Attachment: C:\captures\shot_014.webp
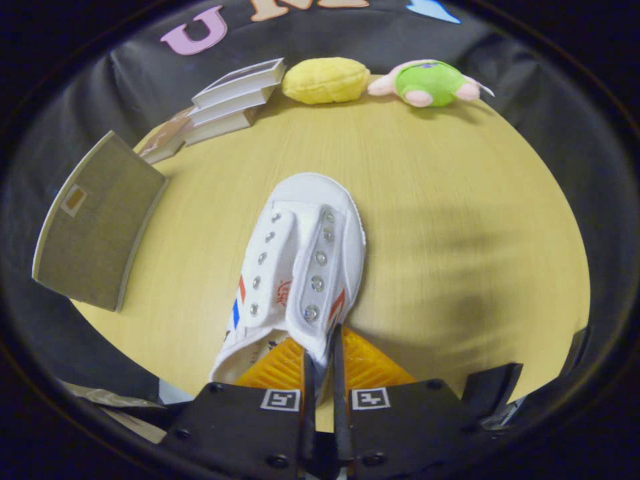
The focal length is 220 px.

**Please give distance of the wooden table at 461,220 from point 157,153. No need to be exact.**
57 centimeters

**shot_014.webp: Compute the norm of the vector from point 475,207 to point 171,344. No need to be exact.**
40 centimeters

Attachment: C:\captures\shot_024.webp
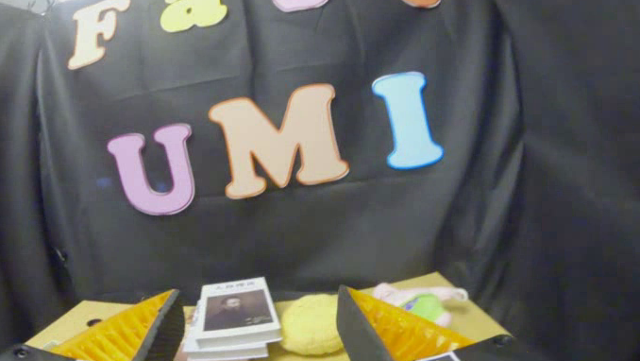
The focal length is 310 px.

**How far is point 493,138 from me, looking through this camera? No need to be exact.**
87 centimeters

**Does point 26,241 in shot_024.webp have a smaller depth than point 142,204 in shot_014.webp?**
no

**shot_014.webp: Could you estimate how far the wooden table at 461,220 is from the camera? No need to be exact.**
19 centimeters

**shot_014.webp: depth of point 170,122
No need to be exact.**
44 centimeters

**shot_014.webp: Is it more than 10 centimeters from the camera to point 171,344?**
yes

